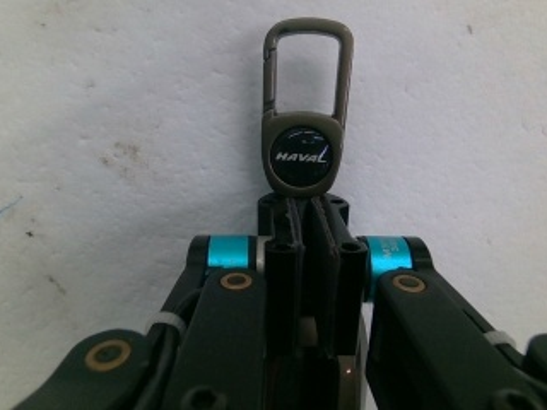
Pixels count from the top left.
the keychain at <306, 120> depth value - 7.9 cm
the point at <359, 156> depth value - 11.1 cm
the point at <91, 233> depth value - 10.2 cm
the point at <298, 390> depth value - 8.1 cm
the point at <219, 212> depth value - 10.7 cm
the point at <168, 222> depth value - 10.5 cm
